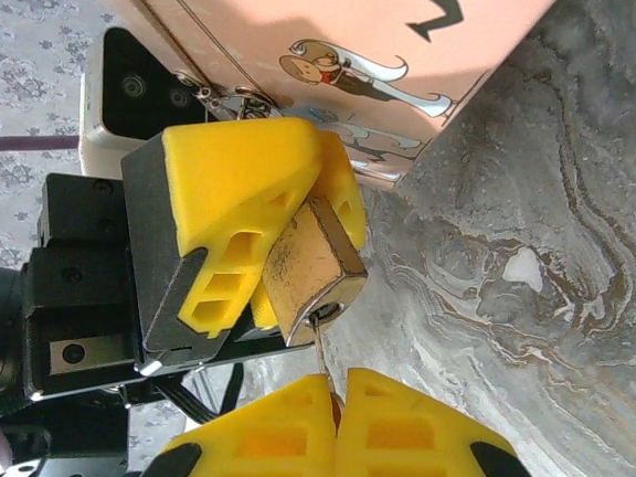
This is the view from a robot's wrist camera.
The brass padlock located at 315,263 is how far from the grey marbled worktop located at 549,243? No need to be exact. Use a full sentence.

The vector from the grey marbled worktop located at 549,243 to the brass padlock located at 315,263 has a length of 132 millimeters.

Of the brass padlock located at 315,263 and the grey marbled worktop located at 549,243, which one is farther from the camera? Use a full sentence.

Of the grey marbled worktop located at 549,243 and the brass padlock located at 315,263, the one sitting further away is the grey marbled worktop.

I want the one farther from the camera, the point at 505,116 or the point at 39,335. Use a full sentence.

Comparing how far the point at 505,116 and the point at 39,335 are from the camera, the farther is the point at 505,116.

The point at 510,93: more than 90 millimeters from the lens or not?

Yes

